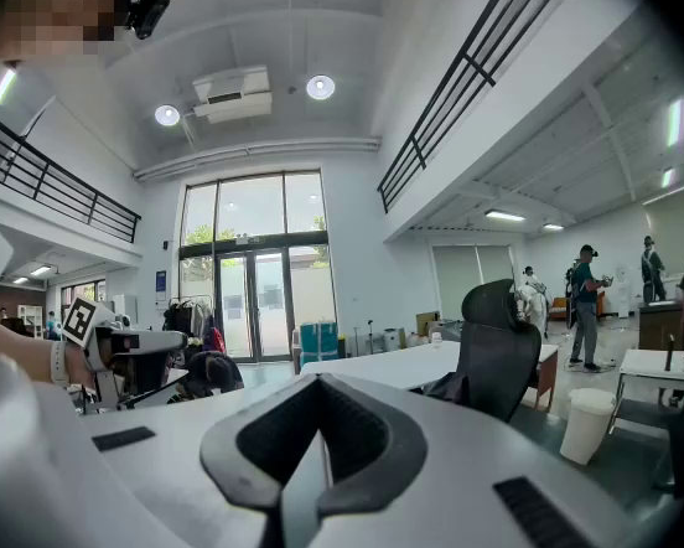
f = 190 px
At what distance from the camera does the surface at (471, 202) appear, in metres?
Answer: roughly 2.857 metres
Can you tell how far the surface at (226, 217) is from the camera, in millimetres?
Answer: roughly 3653 millimetres
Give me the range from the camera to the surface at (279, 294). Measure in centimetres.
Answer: roughly 363.7 centimetres
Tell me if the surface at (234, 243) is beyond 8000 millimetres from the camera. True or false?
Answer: false
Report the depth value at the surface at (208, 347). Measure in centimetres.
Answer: roughly 280.6 centimetres
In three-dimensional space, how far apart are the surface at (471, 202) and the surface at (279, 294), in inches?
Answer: roughly 156.5 inches
